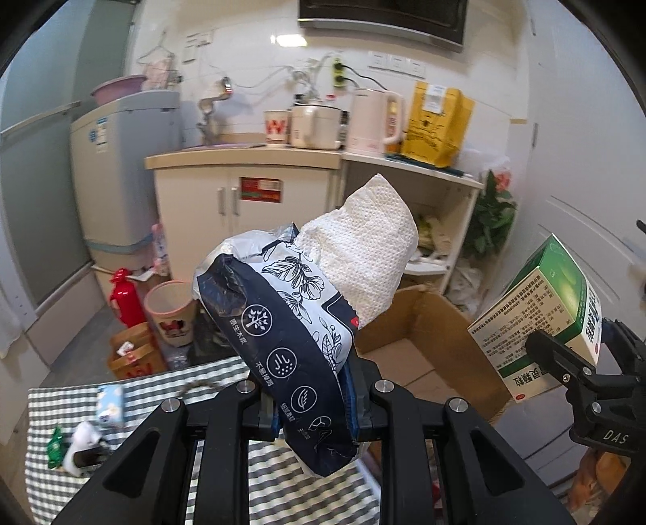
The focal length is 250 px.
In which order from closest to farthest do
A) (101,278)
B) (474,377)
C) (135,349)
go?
1. (474,377)
2. (135,349)
3. (101,278)

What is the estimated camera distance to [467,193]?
73.9 cm

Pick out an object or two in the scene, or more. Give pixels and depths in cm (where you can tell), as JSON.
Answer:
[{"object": "red flask", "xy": [126, 298], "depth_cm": 84.4}, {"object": "checked tablecloth", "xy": [52, 395]}, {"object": "green wrapper", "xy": [54, 444]}, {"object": "small blue carton", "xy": [109, 404]}, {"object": "pink bin", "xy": [169, 315], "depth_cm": 87.1}, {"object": "paper bag", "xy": [132, 355], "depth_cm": 65.2}]

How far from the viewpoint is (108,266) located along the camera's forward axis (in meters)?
0.946

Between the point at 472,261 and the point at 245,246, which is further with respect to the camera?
the point at 472,261

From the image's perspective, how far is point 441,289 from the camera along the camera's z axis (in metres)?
0.930

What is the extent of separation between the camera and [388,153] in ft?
2.640

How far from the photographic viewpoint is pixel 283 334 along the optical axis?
0.079m

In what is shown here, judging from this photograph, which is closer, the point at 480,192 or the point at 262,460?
the point at 262,460

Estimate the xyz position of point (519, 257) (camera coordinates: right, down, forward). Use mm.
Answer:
(884, -86, 794)

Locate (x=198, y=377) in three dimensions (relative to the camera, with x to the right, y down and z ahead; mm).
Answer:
(-189, 166, 358)

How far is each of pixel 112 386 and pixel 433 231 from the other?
43.79 inches

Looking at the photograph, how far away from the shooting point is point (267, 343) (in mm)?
77

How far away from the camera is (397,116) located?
64.9cm

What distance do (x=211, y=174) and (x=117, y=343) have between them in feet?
2.303

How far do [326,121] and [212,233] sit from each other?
1.868 ft

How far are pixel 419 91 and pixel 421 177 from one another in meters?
0.425

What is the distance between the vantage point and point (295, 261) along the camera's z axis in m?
0.100
